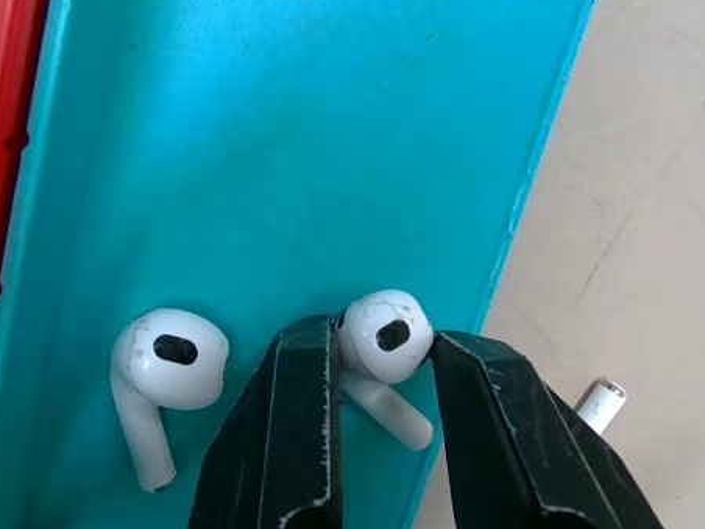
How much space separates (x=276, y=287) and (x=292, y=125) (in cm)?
2.6

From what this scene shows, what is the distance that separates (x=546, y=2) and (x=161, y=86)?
0.06 metres

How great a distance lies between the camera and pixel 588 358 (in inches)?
4.97

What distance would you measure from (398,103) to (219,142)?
0.03 m

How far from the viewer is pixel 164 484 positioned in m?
0.10

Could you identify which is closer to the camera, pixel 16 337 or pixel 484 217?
pixel 16 337

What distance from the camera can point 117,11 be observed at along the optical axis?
0.08 metres

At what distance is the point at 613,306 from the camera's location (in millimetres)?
125

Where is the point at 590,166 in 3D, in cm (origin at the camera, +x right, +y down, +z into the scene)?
(4.3, -1.8, 11.4)

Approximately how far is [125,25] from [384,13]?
0.124ft

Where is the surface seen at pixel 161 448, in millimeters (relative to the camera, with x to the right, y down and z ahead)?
(-31, 30, 97)

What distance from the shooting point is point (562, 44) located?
105 millimetres

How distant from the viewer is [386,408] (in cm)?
10.0

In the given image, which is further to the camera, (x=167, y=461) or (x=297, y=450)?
(x=167, y=461)

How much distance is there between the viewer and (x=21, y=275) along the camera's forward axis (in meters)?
0.07

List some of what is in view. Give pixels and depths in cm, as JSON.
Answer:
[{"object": "earbuds", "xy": [381, 328], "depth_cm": 9.1}, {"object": "cyan tray", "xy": [287, 117], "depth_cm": 9.7}]

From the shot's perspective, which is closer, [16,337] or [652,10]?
[16,337]

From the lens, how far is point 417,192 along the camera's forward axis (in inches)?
4.14
